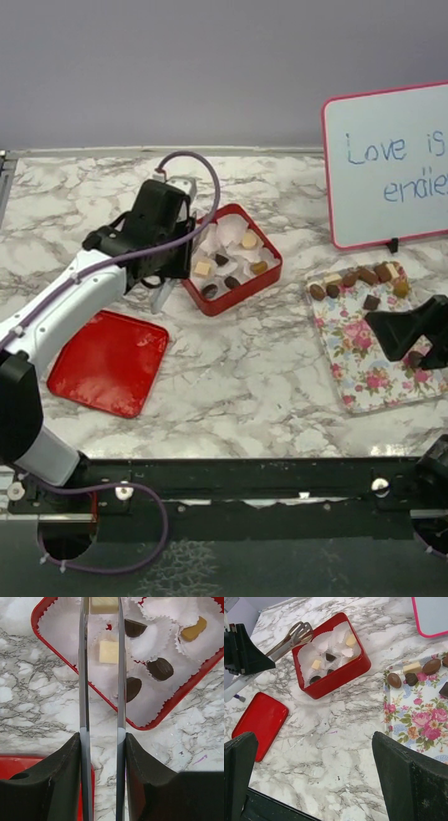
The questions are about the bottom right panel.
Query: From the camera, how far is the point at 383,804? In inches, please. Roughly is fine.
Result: Close to 15 in.
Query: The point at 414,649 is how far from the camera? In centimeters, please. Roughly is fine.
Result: Estimated at 48 cm.
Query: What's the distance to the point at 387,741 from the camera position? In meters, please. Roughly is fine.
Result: 0.12 m from the camera.
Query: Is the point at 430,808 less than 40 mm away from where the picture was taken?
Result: Nope.
